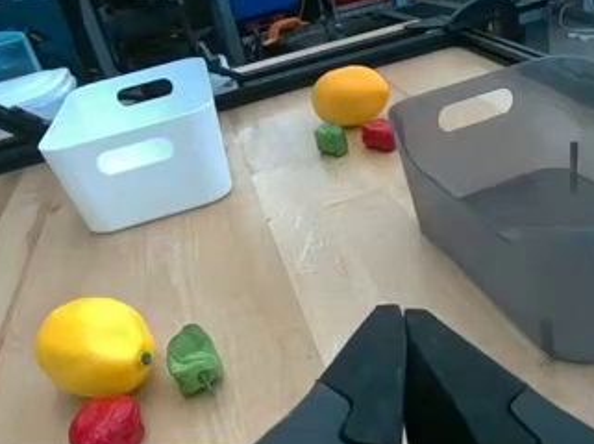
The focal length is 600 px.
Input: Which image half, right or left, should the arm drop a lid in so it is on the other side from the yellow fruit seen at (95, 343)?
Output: right
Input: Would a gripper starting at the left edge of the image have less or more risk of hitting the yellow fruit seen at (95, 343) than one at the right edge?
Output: more
